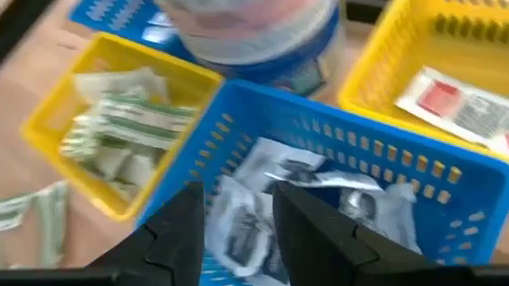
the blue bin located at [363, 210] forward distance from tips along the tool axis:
5.2 centimetres
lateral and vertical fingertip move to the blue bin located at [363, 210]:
6.7 centimetres right, then 4.1 centimetres down
